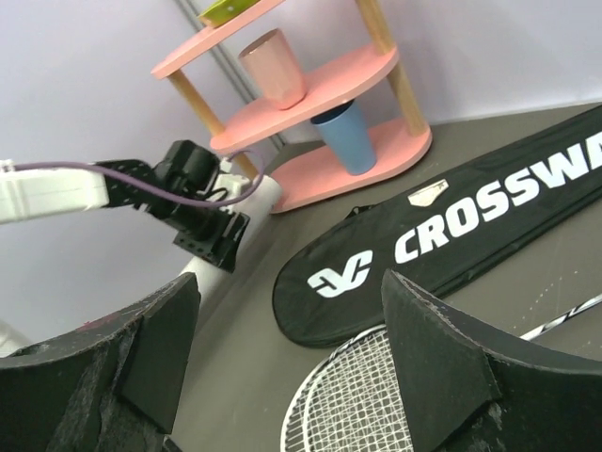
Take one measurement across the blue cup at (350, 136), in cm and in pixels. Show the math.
Real size ~ 7.0 cm
Edges: (332, 149), (366, 126)
Size in the image = sqrt((366 - 332)**2 + (149 - 126)**2) = 41 px
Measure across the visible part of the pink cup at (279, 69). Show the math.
Real size ~ 7.7 cm
Edges: (256, 84), (296, 59)
Size in the image = sqrt((296 - 256)**2 + (84 - 59)**2) = 47 px
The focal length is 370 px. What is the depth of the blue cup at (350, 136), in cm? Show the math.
Depth = focal length * real size / size in the image = 370 * 7.0 / 41 = 63.2 cm
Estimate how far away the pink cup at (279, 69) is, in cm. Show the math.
Depth = focal length * real size / size in the image = 370 * 7.7 / 47 = 60.6 cm
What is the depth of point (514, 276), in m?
0.43
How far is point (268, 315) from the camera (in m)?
0.60
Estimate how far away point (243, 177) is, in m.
0.62
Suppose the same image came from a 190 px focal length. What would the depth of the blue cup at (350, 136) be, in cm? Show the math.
Depth = focal length * real size / size in the image = 190 * 7.0 / 41 = 32.4 cm
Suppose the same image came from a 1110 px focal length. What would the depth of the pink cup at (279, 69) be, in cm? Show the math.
Depth = focal length * real size / size in the image = 1110 * 7.7 / 47 = 181.9 cm
